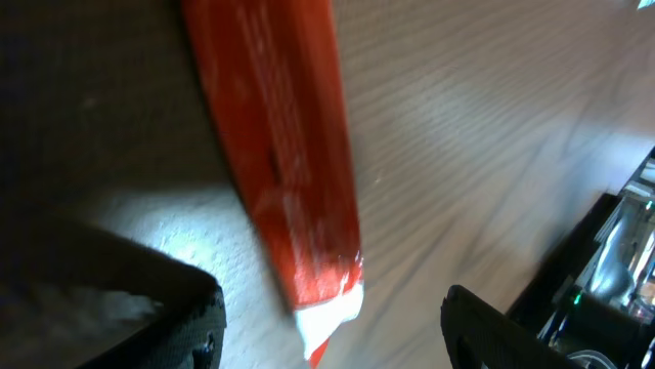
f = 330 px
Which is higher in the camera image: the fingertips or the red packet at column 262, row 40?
The red packet at column 262, row 40

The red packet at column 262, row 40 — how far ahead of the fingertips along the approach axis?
0.7 cm

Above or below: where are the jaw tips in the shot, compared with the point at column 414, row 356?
Above

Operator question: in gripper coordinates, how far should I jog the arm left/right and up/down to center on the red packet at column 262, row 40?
Left 1.4 cm and up 6.9 cm

